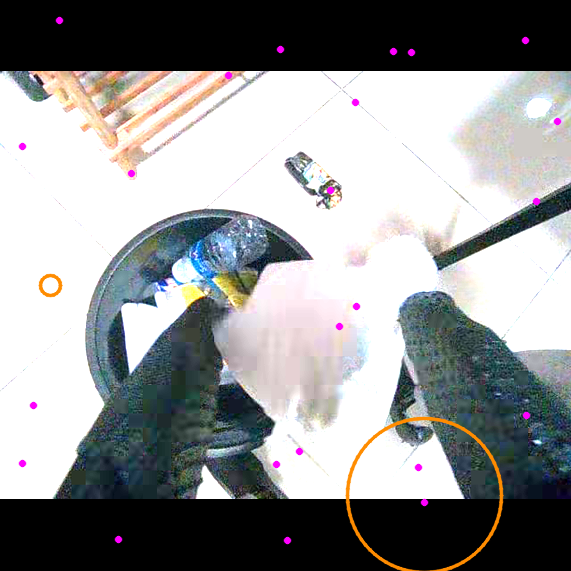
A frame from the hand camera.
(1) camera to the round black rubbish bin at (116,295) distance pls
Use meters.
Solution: Approximately 0.408 meters
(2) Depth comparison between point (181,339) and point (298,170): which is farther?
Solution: Point (298,170)
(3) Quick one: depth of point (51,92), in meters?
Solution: Approximately 0.627 meters
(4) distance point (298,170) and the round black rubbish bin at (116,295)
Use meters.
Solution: Approximately 0.422 meters
